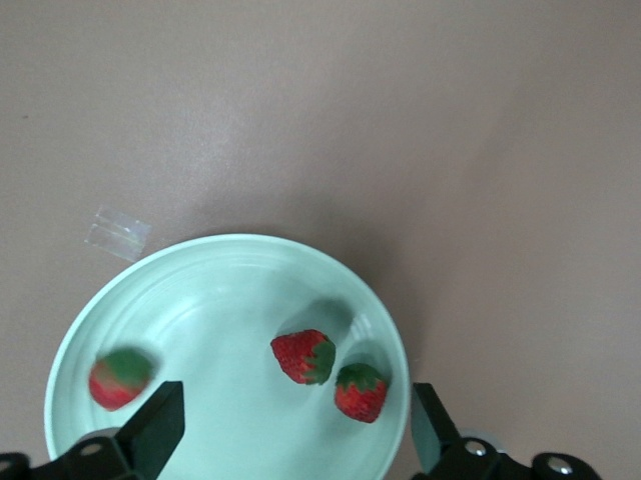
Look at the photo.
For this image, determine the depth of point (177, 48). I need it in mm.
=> 218 mm
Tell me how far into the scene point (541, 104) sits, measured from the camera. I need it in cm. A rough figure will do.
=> 26 cm
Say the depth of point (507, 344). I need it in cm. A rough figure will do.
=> 27 cm
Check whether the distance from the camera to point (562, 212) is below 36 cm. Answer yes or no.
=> yes
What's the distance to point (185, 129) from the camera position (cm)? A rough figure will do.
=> 22 cm
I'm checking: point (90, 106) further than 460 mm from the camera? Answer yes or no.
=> no
